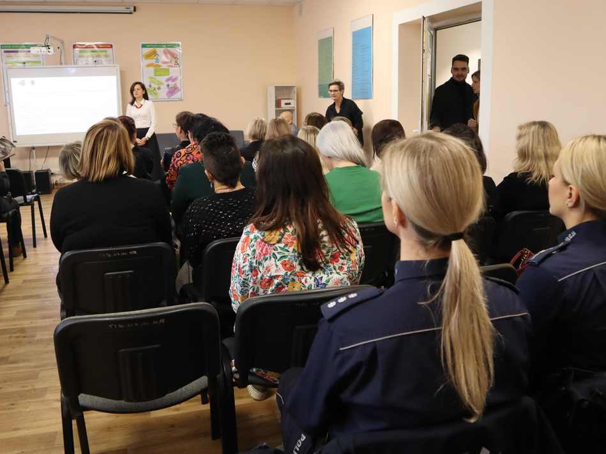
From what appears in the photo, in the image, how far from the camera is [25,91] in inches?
327

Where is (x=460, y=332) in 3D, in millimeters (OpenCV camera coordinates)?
(269, 180, 983)

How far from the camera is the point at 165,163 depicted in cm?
507

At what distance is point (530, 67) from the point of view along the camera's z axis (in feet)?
13.6

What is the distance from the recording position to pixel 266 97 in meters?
9.56

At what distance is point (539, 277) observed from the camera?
1.44 metres

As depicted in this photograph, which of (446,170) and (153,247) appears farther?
(153,247)

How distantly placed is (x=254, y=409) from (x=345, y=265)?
917 mm

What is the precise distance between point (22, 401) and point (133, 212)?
38.3 inches

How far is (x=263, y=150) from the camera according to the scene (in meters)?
1.96

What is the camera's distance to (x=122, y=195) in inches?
98.2

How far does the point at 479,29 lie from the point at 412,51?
60.0 inches

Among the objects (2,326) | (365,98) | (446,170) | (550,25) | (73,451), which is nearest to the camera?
(446,170)

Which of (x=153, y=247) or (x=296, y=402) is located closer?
(x=296, y=402)

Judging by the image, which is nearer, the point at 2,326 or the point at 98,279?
the point at 98,279

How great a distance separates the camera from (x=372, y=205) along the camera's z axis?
2693 mm

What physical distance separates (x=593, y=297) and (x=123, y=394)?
1290 millimetres

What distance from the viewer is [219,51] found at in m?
9.21

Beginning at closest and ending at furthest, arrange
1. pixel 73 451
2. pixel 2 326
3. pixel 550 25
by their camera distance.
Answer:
pixel 73 451
pixel 2 326
pixel 550 25

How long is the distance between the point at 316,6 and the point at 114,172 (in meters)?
6.64

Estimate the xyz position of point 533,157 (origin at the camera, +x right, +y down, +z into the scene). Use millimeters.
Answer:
(1208, -367, 3032)

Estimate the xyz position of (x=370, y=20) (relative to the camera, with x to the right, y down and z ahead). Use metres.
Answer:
(0.78, -2.41, 6.67)

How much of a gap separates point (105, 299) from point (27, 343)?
1.11 metres
